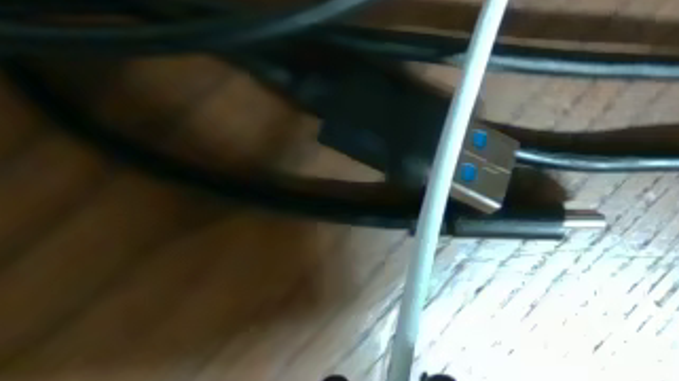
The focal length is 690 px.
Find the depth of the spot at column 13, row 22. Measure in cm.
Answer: Around 10.2 cm.
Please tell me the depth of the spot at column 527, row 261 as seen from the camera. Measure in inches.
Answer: I'd estimate 4.7 in.
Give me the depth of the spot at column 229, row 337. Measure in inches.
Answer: It's roughly 4.7 in from the lens.
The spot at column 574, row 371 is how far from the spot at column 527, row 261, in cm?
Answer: 2.4 cm or so.
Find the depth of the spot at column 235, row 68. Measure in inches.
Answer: The depth is 4.3 in.
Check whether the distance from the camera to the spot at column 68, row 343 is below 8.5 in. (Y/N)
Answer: Y
